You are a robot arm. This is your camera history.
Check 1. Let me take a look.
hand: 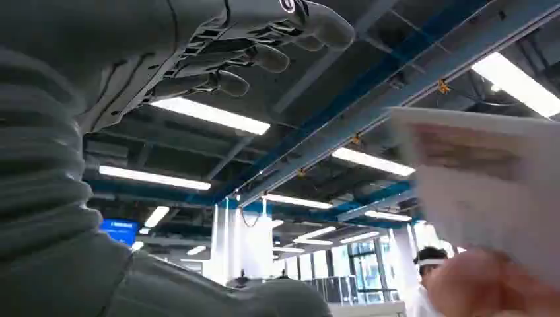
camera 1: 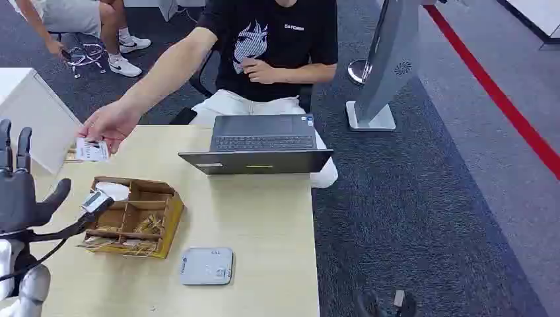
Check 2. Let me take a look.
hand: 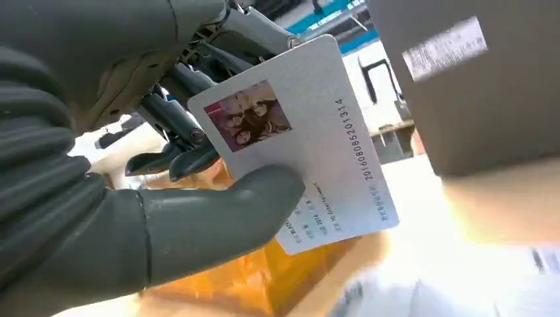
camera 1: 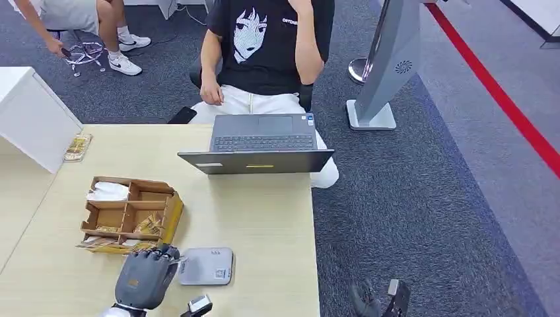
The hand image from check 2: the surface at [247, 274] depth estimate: 17cm
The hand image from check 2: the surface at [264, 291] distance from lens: 16cm
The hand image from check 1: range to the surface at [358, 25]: 192cm
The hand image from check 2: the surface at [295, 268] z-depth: 18cm
